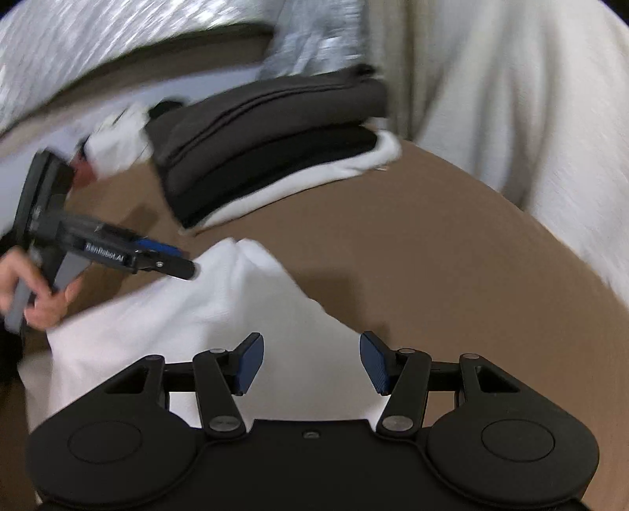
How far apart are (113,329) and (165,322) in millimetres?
62

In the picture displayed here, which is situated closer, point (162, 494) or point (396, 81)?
point (162, 494)

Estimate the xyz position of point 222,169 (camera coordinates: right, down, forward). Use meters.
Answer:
(-0.102, -0.121, 0.327)

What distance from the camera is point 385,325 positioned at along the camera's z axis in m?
0.258

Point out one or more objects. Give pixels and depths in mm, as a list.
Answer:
- white garment (220,315): 233 mm

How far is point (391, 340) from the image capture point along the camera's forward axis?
0.246 metres

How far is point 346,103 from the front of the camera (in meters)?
0.354

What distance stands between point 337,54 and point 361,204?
30.50 inches

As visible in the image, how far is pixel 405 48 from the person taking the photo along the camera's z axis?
785mm

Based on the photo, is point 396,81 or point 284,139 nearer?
point 284,139

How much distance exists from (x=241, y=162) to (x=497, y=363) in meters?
0.356

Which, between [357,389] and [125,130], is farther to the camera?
[125,130]

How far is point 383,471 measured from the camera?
42 mm

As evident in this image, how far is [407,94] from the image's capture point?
0.906 m

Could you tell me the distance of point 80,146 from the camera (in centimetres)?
56.4

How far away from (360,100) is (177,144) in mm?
255

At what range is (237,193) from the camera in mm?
355

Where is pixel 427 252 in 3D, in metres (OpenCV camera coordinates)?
(0.142, -0.019, 0.323)
